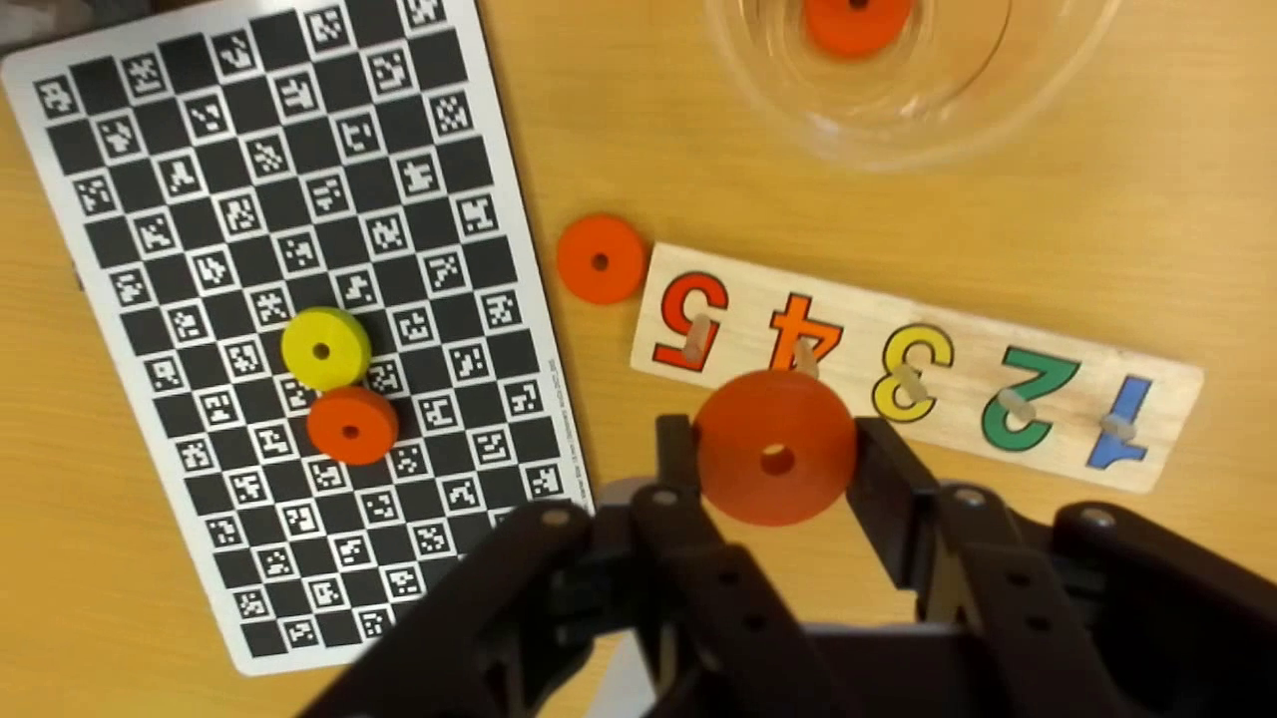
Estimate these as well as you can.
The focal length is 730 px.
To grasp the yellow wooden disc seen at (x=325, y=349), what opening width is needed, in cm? About 3.8 cm, judging by the image.
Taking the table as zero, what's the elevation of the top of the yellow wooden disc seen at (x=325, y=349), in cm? It reaches 2.4 cm.
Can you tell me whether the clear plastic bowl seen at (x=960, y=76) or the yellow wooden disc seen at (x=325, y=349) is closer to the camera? The clear plastic bowl sits closer.
